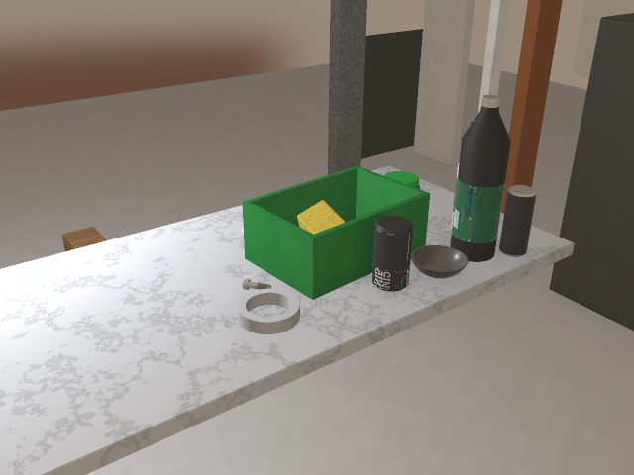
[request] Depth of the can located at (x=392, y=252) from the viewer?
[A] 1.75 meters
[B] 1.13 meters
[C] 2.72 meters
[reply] [B]
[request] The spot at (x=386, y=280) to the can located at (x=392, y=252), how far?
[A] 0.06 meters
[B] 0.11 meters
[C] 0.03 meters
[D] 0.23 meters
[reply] [A]
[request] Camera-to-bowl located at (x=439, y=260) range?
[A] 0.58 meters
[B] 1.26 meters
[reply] [B]
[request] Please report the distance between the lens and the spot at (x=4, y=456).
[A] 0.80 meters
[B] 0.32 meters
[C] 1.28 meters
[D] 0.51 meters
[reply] [A]
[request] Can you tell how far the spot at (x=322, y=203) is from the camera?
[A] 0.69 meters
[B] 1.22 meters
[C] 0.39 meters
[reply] [B]
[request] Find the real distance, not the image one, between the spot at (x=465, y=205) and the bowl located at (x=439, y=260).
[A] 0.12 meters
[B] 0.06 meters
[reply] [A]
